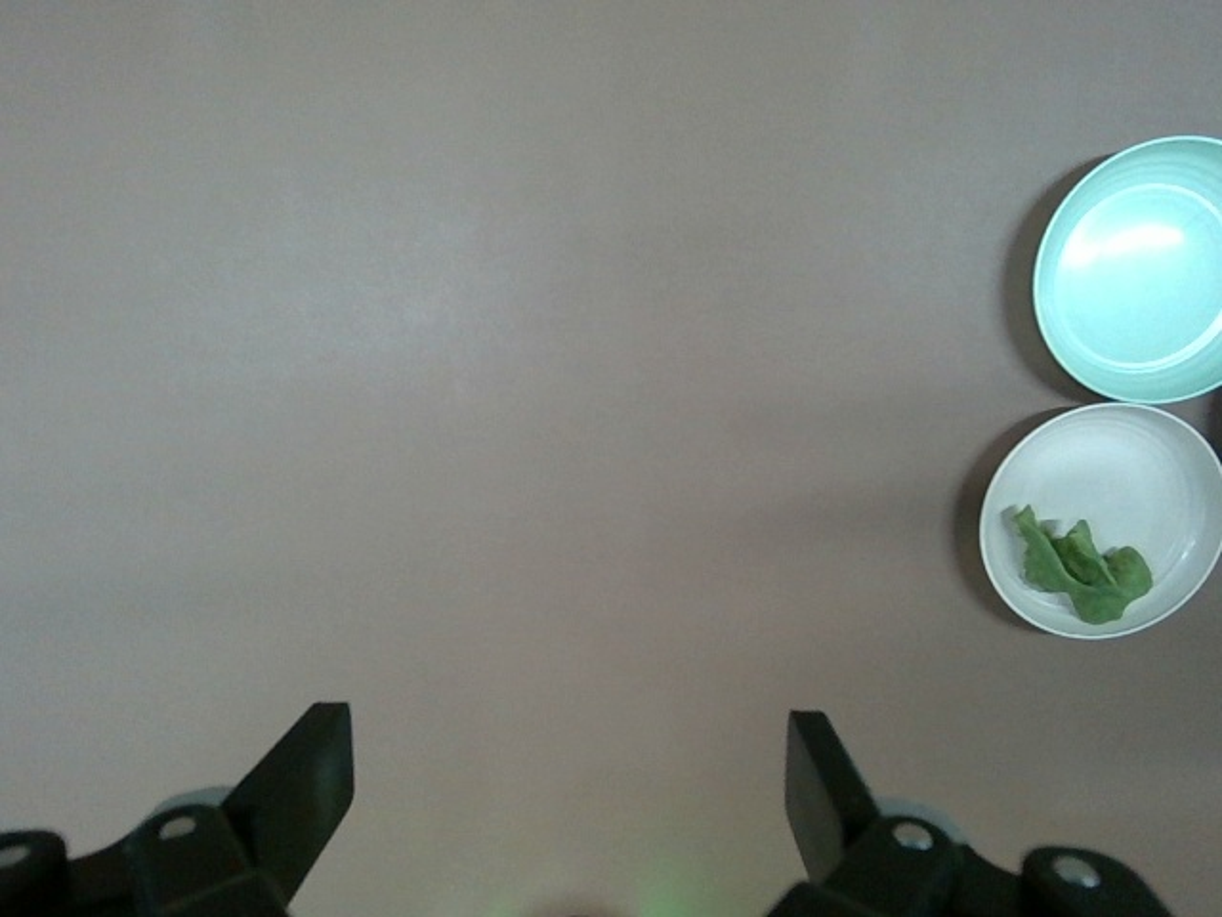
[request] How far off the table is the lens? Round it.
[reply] Approx. 0.61 m.
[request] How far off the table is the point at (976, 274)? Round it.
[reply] Approx. 0.00 m.
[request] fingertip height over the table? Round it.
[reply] Approx. 0.46 m.
